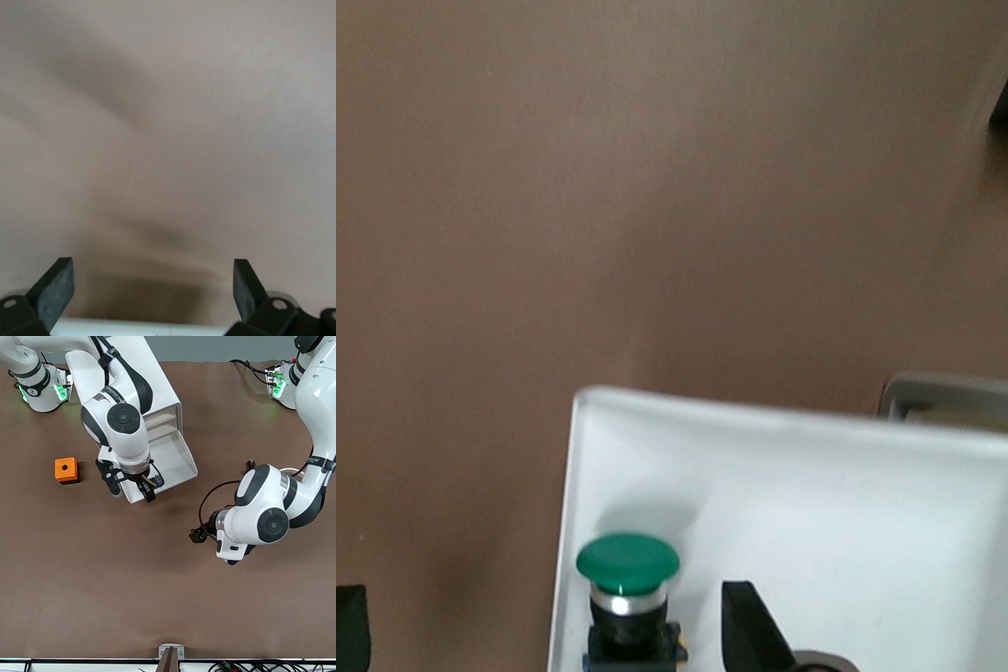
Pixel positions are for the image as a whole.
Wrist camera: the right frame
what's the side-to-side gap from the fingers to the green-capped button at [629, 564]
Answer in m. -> 0.030 right
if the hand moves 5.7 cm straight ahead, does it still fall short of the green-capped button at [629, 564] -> Yes.
